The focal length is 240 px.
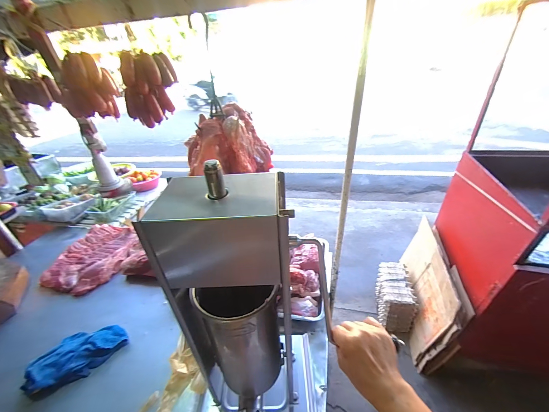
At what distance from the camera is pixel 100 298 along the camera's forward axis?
3.203 ft

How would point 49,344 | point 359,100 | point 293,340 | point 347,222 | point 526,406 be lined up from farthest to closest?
point 347,222 > point 526,406 > point 49,344 > point 293,340 > point 359,100

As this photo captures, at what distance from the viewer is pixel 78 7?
56.4cm

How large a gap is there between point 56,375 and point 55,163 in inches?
63.60

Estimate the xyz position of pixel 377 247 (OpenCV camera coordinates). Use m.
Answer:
(0.855, 0.346, 2.007)

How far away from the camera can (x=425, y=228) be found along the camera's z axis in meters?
1.422

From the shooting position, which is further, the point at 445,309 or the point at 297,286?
the point at 445,309

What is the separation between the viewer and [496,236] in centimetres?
93.4

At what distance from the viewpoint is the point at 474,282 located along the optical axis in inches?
41.95

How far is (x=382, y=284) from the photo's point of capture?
57.11 inches

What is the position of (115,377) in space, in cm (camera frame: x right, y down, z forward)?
(-47.2, 50.9, 72.1)

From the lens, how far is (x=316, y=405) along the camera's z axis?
0.615 metres

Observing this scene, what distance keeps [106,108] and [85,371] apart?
0.760m

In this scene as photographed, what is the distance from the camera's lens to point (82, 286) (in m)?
0.954

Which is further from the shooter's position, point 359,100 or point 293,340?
point 293,340

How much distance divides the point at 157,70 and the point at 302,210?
2139 millimetres

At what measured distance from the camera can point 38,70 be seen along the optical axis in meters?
0.650

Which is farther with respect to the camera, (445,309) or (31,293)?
(445,309)

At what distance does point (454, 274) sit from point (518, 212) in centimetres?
43.8

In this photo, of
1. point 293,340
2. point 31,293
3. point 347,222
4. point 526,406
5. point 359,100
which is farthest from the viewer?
point 347,222

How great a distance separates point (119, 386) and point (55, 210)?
1022 millimetres

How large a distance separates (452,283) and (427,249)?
1.039 feet

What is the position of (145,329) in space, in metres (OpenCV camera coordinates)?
(-0.434, 0.416, 0.818)
